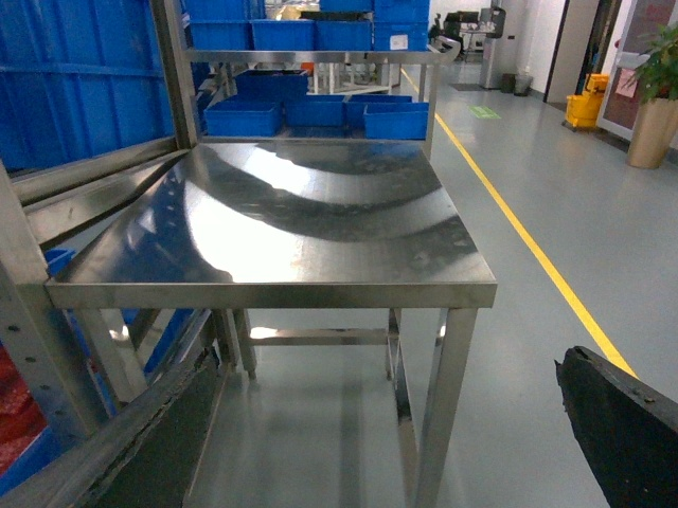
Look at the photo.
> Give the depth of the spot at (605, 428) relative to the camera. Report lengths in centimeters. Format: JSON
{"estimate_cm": 8.4}
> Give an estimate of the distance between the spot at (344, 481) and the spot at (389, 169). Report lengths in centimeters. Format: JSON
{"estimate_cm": 80.2}
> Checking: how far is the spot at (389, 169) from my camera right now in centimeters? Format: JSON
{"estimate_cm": 87.2}
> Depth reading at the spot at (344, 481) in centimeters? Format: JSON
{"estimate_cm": 110.6}
